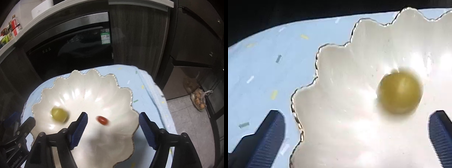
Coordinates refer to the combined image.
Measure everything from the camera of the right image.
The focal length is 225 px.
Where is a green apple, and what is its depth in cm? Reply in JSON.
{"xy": [400, 92], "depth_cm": 22.2}
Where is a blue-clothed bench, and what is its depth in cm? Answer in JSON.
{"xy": [249, 67], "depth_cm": 30.7}
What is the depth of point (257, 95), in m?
0.274
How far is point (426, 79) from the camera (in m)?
0.273
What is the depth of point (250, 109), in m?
0.258
